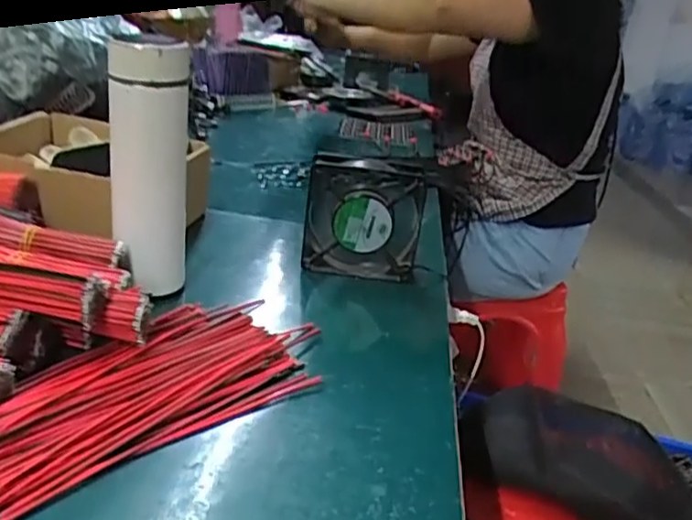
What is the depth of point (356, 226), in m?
0.68
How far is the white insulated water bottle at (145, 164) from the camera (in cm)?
60.8
